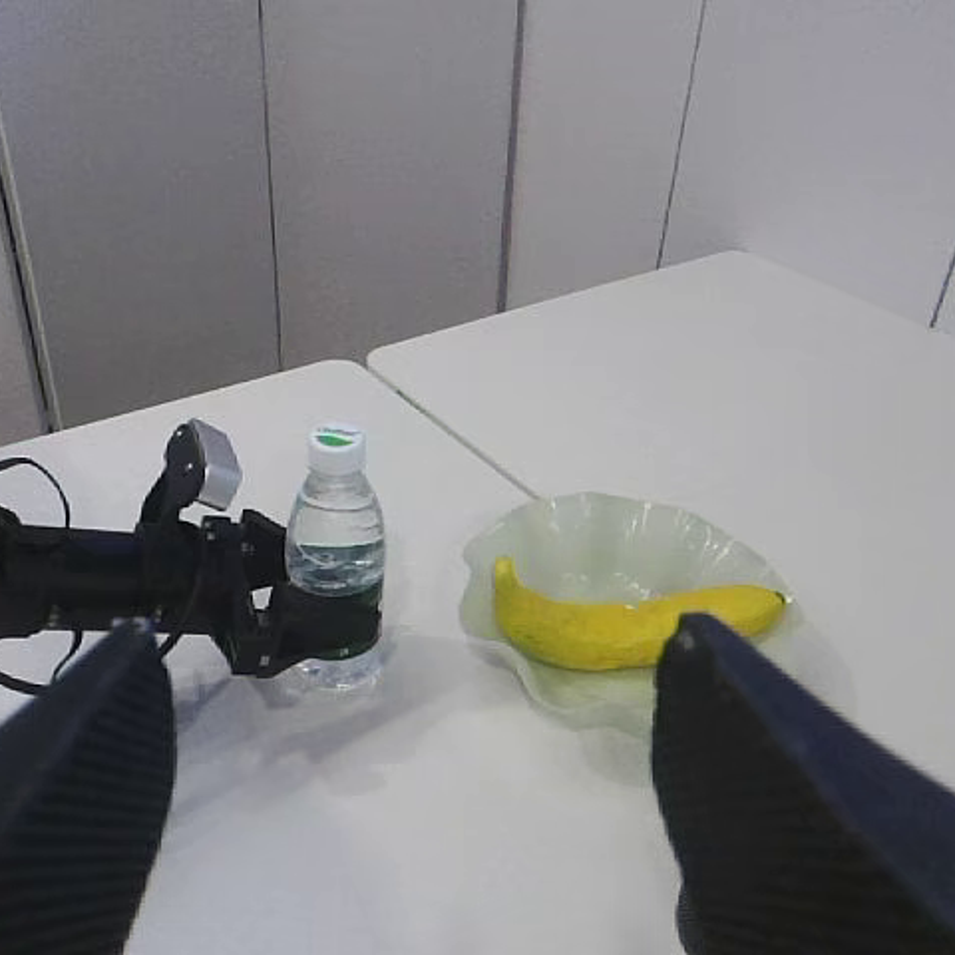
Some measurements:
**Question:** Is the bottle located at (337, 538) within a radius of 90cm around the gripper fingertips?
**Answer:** yes

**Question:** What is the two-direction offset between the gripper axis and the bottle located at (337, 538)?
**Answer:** left 3.6cm, down 21.3cm

